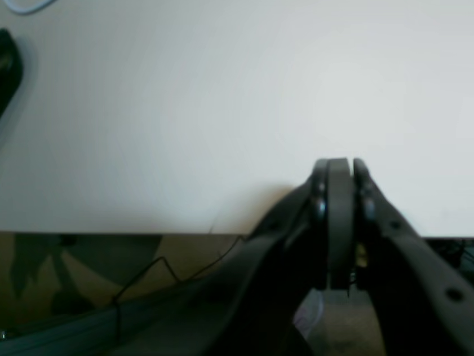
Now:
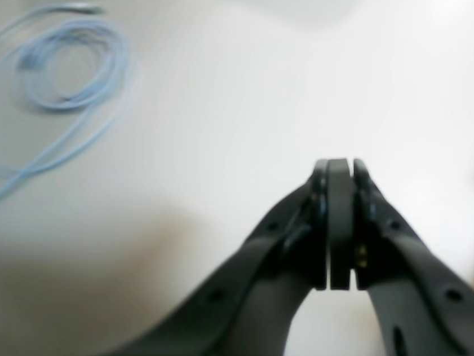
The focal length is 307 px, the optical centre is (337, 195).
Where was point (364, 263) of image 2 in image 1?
on the gripper
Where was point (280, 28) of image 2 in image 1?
out of view
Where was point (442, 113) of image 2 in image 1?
out of view
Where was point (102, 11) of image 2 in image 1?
out of view
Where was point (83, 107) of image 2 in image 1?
out of view
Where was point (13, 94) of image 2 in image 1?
out of view
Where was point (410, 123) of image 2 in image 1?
out of view
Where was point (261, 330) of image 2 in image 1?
on the gripper
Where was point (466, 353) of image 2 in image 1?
on the gripper
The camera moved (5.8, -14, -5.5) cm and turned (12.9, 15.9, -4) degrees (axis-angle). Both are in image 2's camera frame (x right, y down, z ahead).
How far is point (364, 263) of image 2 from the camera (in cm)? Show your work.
Same point in image 1: it moves with the camera, so can't triangulate
Depth ≈ 9.9 cm
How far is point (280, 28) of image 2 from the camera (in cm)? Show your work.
Same point in image 1: out of view, so can't triangulate
Depth ≈ 28.7 cm
